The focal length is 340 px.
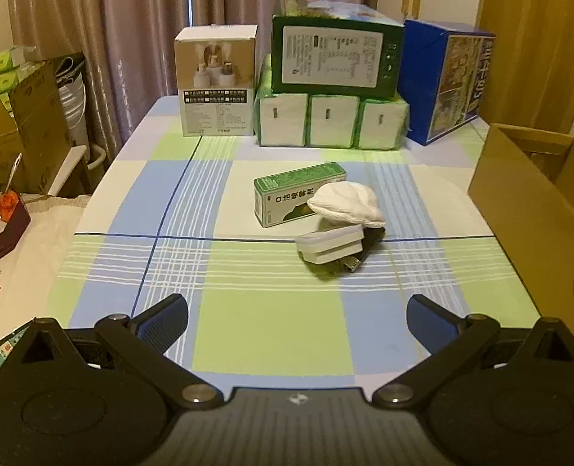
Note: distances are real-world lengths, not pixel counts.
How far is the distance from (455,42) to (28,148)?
1187 mm

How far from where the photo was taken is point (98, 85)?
4.221ft

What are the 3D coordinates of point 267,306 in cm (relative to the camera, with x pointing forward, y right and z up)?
(34.0, -2.0, -7.5)

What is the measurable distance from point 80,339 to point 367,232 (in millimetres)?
363

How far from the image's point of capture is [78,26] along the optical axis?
1.08m

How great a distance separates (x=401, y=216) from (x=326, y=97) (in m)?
0.22

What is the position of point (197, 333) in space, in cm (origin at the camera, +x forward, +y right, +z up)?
(31.1, -8.7, -9.8)

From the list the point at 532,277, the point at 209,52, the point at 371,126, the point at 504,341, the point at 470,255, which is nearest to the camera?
the point at 504,341

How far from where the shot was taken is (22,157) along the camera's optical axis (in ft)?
2.64

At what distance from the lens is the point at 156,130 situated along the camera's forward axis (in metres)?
0.59

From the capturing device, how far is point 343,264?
378 mm

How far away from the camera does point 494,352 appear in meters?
0.08

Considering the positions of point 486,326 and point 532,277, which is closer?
point 486,326

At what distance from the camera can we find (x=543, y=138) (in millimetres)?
404

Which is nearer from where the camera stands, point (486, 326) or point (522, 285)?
point (486, 326)

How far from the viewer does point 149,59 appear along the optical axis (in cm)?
131.2

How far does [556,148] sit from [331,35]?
416mm

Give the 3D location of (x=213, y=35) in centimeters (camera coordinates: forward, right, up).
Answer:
(46.5, -12.1, 31.5)

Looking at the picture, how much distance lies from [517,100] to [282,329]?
0.88 metres

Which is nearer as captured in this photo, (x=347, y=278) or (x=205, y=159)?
(x=347, y=278)

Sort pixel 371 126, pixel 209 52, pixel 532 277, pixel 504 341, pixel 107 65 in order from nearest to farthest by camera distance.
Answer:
pixel 504 341, pixel 532 277, pixel 209 52, pixel 371 126, pixel 107 65

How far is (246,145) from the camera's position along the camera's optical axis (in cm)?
55.6

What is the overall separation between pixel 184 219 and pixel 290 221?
0.454ft
